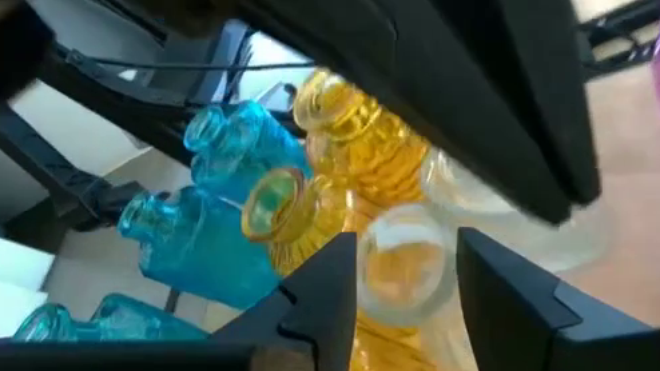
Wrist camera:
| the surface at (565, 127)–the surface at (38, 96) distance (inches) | 120.6 |
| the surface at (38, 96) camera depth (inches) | 101.2 |
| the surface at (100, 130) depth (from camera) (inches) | 110.2 |
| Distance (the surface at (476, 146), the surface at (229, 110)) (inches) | 10.0 |
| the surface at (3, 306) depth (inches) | 114.6 |
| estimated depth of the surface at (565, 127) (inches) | 2.5 |
